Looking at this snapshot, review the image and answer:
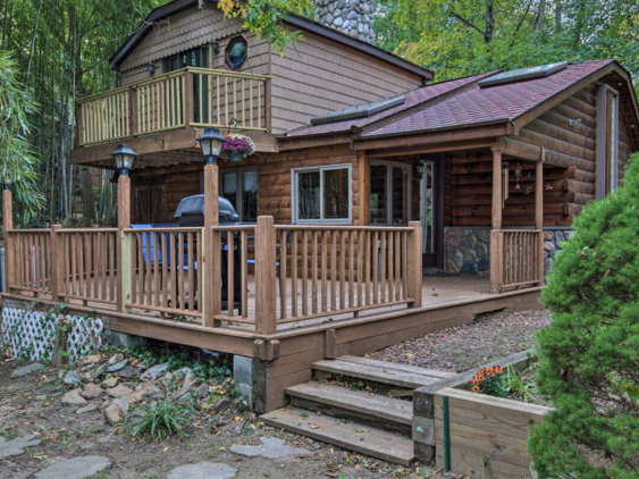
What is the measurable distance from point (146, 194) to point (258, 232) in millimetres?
8304

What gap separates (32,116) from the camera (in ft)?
33.4

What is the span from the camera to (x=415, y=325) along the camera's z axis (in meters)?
5.68

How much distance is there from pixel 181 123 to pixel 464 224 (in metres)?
5.37

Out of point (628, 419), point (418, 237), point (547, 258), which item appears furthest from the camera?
point (547, 258)

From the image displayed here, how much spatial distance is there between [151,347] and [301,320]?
199cm

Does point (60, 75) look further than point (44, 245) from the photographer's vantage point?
Yes

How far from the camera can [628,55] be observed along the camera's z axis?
56.9 feet

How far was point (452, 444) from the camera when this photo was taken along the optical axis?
3294mm

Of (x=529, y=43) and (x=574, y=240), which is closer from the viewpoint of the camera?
(x=574, y=240)

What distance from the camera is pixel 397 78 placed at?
38.7 ft

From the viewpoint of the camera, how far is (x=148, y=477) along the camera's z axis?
135 inches

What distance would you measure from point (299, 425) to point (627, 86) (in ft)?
33.6

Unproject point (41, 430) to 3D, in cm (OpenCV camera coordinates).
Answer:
(-216, 148, 426)

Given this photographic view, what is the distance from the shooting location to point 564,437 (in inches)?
88.3

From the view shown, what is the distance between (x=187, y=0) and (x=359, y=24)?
12.7 feet

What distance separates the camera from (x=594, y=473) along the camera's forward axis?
2.15m

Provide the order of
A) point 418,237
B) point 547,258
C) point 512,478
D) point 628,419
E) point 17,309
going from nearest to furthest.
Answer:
point 628,419
point 512,478
point 418,237
point 17,309
point 547,258

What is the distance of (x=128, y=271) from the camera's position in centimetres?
533

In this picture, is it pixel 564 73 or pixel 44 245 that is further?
pixel 564 73

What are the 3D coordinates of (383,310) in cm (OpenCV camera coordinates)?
(62, 70, 558)

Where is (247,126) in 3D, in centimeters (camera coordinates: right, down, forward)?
(-113, -178, 880)

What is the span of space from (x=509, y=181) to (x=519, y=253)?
262 cm
